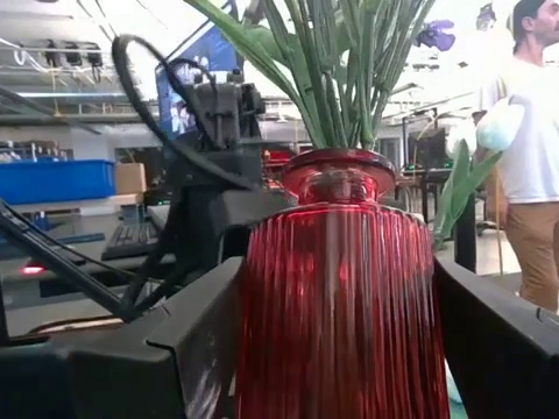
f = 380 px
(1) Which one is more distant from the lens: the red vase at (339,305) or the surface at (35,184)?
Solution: the surface at (35,184)
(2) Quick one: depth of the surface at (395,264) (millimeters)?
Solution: approx. 86 mm
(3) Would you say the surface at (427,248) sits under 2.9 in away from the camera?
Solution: no
